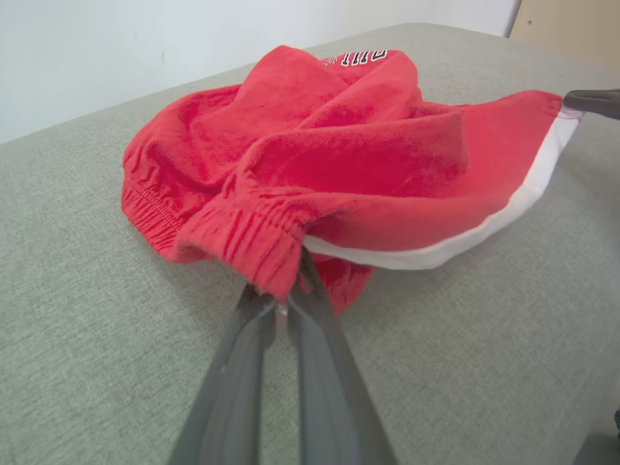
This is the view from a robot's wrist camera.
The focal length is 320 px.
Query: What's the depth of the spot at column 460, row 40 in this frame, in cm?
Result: approximately 51.7 cm
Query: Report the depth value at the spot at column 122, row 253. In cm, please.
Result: approximately 17.2 cm
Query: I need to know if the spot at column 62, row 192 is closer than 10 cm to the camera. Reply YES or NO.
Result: NO
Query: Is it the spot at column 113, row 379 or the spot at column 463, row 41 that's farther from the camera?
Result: the spot at column 463, row 41
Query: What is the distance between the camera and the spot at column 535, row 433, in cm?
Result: approximately 13.5 cm
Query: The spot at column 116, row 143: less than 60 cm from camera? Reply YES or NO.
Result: YES
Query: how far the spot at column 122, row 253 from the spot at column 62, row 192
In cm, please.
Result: approximately 9.0 cm
